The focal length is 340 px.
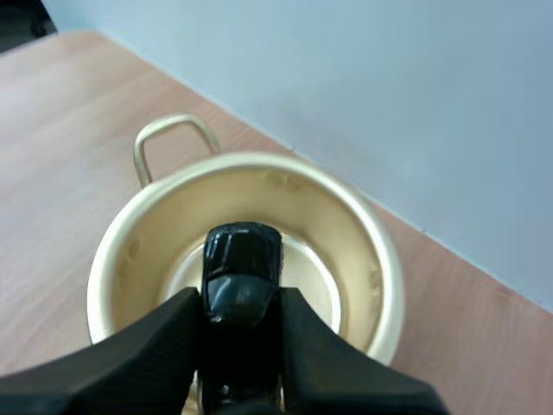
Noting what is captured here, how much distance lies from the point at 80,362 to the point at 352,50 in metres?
0.214

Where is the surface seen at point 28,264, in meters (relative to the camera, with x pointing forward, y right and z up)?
(0.246, -0.186, -0.040)

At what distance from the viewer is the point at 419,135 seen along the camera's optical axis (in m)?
0.220

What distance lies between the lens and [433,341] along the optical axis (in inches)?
9.02

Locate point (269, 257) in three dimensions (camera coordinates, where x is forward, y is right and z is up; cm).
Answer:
(11.5, -0.3, -1.6)

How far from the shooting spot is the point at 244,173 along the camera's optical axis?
21.1 centimetres

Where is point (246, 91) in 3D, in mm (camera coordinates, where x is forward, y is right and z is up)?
(308, -29, 110)

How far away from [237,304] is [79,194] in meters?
0.241

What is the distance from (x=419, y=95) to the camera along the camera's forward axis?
20.1 centimetres

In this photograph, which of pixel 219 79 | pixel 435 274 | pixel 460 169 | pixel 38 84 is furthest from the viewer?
pixel 38 84

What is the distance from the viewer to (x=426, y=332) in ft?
0.763

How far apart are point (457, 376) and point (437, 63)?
195mm

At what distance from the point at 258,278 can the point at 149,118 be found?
0.287m

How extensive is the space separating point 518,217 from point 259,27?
0.221 m

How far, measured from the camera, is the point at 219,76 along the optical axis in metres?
0.321

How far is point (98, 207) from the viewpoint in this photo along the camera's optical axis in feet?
0.908

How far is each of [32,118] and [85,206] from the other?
0.134 meters

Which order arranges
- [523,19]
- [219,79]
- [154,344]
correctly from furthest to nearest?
[219,79] → [523,19] → [154,344]

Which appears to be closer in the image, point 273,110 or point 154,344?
point 154,344

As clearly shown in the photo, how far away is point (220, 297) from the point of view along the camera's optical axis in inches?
4.21

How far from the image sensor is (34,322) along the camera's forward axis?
223 millimetres

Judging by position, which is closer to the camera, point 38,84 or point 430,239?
point 430,239
